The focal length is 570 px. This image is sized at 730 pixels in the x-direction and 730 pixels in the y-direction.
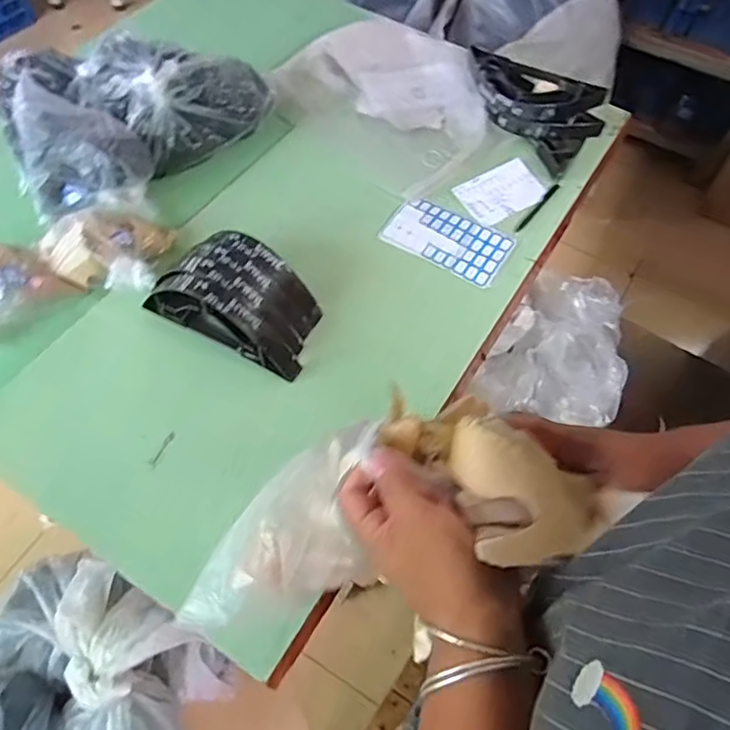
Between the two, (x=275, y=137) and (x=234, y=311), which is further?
(x=275, y=137)

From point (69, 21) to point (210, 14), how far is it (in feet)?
4.48

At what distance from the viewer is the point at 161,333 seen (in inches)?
32.57

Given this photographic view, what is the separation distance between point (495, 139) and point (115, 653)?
3.943 ft

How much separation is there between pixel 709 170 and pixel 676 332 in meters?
0.60

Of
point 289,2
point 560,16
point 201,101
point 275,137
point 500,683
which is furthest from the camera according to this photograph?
point 560,16

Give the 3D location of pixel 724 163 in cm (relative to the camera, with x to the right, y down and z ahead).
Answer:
(115.6, -64.9, 183.8)

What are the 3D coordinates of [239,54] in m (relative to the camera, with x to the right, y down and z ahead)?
(-0.309, -0.769, 1.414)

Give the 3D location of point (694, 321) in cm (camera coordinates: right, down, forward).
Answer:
(109.0, -14.4, 189.4)

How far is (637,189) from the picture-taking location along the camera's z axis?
198.3 cm

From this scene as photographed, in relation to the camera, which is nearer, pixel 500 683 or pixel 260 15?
pixel 500 683

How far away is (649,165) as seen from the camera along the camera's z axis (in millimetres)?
2013

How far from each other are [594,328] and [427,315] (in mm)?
379

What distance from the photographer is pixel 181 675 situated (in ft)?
3.88

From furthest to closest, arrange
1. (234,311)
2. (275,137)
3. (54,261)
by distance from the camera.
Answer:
(275,137) → (54,261) → (234,311)

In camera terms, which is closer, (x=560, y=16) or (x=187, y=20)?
(x=187, y=20)

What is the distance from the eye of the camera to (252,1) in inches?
52.02

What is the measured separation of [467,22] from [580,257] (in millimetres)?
815

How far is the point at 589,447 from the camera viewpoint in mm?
394

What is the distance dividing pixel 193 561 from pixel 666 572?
59.9 cm

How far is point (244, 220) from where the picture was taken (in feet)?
3.11

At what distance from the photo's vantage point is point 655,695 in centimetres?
18.4

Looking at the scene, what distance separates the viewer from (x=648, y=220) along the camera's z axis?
1.97m
